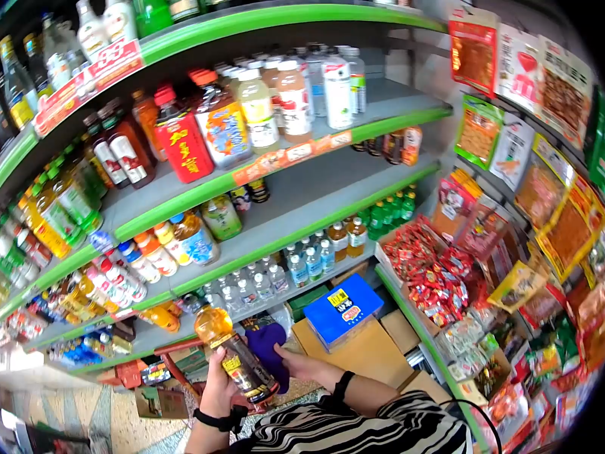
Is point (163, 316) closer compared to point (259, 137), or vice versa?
point (259, 137)

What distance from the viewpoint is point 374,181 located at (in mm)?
840

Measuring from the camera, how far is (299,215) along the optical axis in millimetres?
782

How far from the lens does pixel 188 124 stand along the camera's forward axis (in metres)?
0.381

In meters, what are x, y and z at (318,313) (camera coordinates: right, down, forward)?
(0.068, 0.346, 0.897)

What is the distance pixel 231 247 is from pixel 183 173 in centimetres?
32.0

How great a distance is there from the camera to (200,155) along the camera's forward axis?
441 mm

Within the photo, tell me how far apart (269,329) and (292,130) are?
44.7 cm

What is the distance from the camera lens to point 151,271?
0.612 m

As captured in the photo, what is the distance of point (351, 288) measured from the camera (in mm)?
924

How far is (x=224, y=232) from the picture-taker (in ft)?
2.249

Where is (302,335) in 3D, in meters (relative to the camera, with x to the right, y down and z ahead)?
(0.008, 0.544, 1.082)

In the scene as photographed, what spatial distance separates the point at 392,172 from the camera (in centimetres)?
86.2

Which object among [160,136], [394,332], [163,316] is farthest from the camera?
[394,332]

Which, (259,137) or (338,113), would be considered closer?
(259,137)

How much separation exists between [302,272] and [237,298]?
280 millimetres

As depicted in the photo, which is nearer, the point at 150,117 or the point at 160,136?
the point at 160,136

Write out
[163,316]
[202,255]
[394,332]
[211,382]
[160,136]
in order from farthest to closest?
[394,332] → [163,316] → [202,255] → [160,136] → [211,382]

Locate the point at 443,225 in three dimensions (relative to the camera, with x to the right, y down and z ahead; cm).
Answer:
(56.8, -0.7, 80.6)

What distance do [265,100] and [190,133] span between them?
163mm

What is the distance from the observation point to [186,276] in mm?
667

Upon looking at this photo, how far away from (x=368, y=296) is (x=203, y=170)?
76.2 cm

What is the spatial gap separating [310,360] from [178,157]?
20.55 inches
